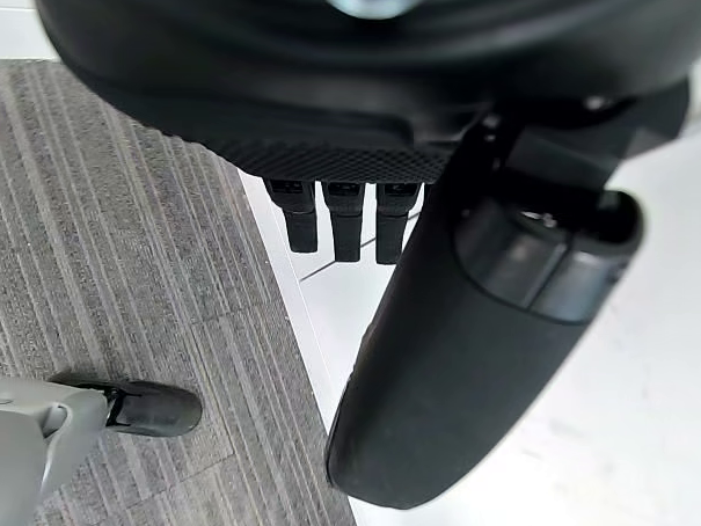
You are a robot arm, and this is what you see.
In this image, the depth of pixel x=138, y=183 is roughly 58.0cm.
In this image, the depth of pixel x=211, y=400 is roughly 54.7cm.
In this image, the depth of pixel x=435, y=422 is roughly 5.6cm.
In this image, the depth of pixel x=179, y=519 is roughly 49.0cm.
